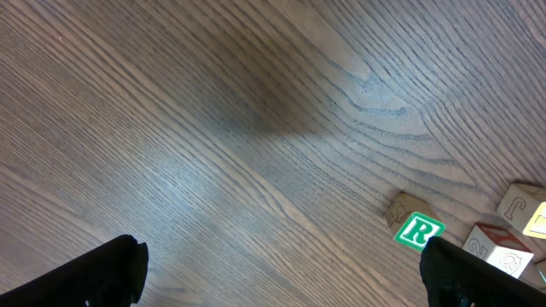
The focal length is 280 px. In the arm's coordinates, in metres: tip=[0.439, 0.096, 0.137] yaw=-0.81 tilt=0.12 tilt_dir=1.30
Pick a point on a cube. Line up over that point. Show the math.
Cube: at (491, 243)
Going straight down, the gripper lands at: (284, 135)
Error right in the picture ≈ 0.172 m
Error up in the picture ≈ -0.078 m
Picture right, in the arm's axes = (cos(yaw), sin(yaw)) = (cos(-0.81), sin(-0.81)) = (0.689, -0.724)
Picture up, in the arm's axes = (-sin(yaw), cos(yaw)) = (0.724, 0.689)
Move = error right × picture right + error up × picture up = 0.172 × (0.689, -0.724) + (-0.078) × (0.724, 0.689) = (0.062, -0.178) m
Target = tip + move = (0.439, 0.096) + (0.062, -0.178) = (0.501, -0.082) m
Length of the move = √(0.062² + (-0.178)²) = 0.188 m
Lined up already (within 0.02 m)? 0.188 ≥ 0.02, so no
